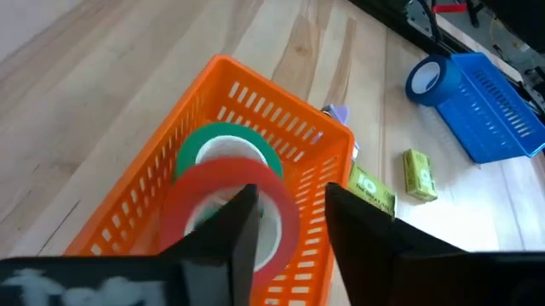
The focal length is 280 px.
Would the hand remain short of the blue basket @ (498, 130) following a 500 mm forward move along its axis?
no
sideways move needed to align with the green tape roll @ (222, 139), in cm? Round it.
4 cm to the left
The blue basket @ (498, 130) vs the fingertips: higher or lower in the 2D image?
higher
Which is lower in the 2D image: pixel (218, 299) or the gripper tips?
pixel (218, 299)
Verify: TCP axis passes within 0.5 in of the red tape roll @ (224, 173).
no
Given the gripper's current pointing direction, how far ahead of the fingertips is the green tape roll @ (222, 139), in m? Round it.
0.06 m
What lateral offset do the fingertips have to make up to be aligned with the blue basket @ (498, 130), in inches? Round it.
10 in to the right
